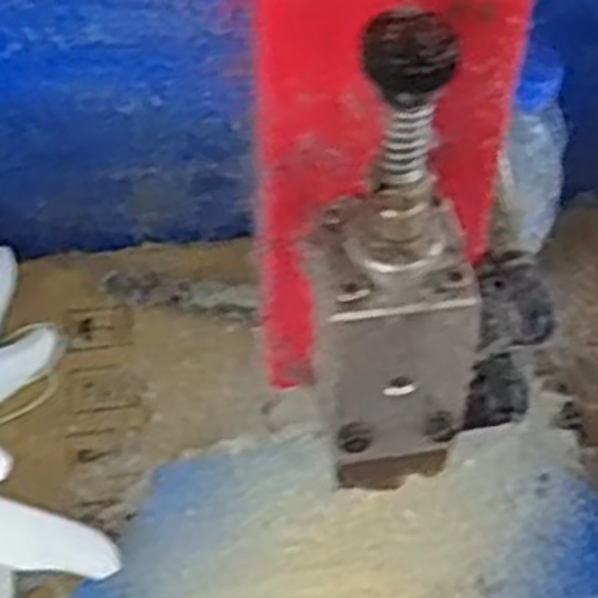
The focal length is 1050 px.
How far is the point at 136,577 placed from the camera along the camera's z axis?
52.7cm

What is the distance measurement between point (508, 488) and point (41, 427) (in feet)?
0.841

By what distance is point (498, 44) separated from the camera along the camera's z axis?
0.734ft

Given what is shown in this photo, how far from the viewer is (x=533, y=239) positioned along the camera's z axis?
575 millimetres

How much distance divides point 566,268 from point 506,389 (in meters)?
0.396

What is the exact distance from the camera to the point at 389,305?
0.236 m

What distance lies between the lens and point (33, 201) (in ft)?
2.101

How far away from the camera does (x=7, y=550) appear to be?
1.567ft

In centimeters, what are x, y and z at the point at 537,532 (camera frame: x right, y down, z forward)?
(12.5, 12.2, 54.0)

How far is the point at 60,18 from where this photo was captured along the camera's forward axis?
0.547 meters

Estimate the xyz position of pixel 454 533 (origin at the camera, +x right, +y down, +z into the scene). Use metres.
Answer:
(0.081, 0.121, 0.536)

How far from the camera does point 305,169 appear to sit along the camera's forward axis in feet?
0.801

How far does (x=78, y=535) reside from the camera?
19.22 inches

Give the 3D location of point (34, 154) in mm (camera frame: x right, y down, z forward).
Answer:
(-150, -83, 615)

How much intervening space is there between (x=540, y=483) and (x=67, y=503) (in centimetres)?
24.9
